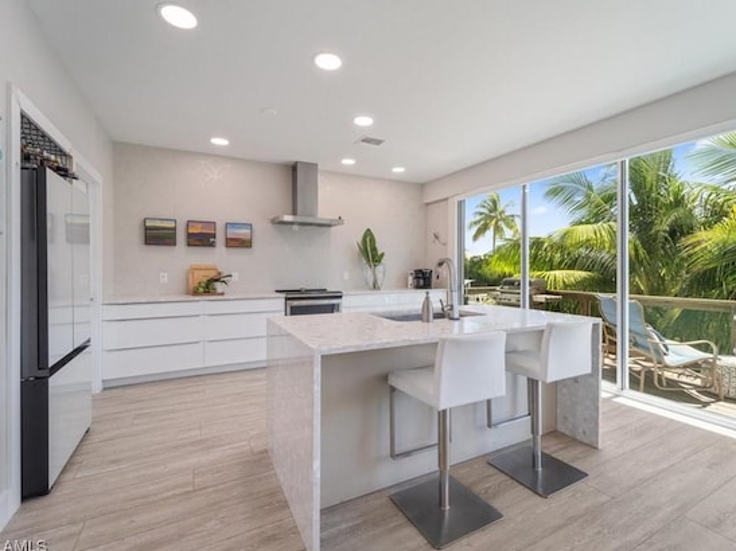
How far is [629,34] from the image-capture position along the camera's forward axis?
2.12 meters

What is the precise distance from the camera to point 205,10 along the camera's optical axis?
2041mm

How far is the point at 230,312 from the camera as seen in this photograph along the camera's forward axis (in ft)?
13.8

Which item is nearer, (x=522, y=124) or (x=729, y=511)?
(x=729, y=511)

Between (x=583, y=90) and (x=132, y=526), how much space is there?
388cm

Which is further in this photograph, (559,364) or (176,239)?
(176,239)

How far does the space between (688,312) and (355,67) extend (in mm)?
3254

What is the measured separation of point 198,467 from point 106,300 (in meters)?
2.27

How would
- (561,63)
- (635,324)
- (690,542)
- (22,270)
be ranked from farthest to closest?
(635,324) > (561,63) > (22,270) > (690,542)

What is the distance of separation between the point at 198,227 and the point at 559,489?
433 cm

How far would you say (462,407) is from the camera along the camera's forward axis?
2.27m

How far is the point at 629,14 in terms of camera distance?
1959 millimetres

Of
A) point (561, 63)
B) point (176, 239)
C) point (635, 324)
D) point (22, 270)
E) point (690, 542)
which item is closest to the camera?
point (690, 542)

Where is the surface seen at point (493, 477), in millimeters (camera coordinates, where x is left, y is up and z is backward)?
(-710, -1143, -2082)

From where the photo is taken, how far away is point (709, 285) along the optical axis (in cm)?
284

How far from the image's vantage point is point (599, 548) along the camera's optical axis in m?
1.53

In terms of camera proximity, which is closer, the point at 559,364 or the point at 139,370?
the point at 559,364

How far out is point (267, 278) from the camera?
4961mm

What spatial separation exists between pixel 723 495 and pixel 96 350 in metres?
4.76

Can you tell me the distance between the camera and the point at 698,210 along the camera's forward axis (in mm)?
2874

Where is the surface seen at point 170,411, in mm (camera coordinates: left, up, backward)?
(1609, -1118, -3143)

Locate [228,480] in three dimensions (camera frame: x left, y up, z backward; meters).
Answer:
(0.78, -1.15, -2.13)

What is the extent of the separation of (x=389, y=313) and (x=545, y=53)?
1.97 m
